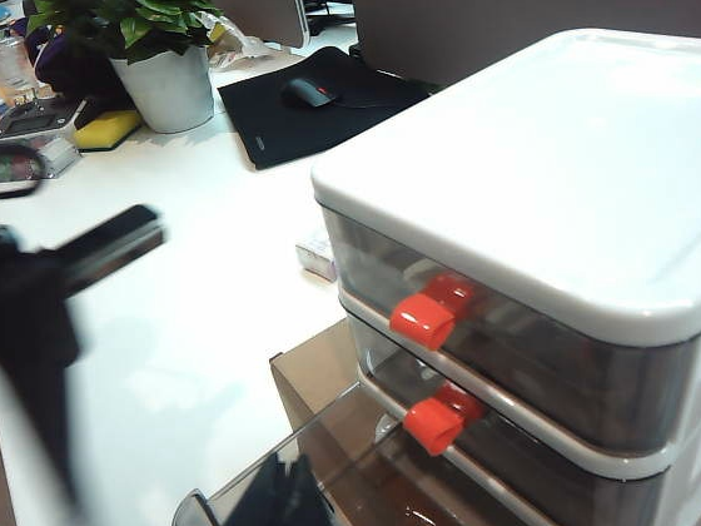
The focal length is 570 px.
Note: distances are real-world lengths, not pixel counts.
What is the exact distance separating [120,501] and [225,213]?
37.9 cm

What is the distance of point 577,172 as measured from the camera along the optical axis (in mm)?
168

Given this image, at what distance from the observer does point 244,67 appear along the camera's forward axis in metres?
1.180

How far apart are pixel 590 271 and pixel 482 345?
4.7 cm

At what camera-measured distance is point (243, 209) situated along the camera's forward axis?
0.699m

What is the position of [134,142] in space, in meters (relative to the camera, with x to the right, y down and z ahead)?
(-0.363, -0.203, 0.952)

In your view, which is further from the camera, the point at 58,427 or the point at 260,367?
the point at 260,367

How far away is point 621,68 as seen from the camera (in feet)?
0.738

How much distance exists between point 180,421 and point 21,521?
0.121m

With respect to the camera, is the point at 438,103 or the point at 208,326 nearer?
the point at 438,103

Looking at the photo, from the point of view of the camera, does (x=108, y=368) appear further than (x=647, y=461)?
Yes

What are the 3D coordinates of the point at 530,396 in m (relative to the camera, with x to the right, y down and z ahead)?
(0.051, 0.038, 0.164)

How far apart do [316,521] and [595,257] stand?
0.091 m

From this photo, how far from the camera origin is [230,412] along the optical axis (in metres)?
0.440

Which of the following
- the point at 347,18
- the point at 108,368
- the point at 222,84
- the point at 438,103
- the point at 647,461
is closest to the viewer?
the point at 647,461

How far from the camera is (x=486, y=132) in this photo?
7.87 inches

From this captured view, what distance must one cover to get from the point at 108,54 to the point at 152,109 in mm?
103

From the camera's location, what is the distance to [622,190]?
15.6 centimetres

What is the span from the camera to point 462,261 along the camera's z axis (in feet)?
0.500

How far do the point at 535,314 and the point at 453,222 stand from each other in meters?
0.033

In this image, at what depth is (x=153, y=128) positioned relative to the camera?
967mm

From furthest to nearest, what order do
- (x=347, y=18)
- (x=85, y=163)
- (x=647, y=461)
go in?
1. (x=347, y=18)
2. (x=85, y=163)
3. (x=647, y=461)

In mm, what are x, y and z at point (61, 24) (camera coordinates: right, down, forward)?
(-419, -346, 821)
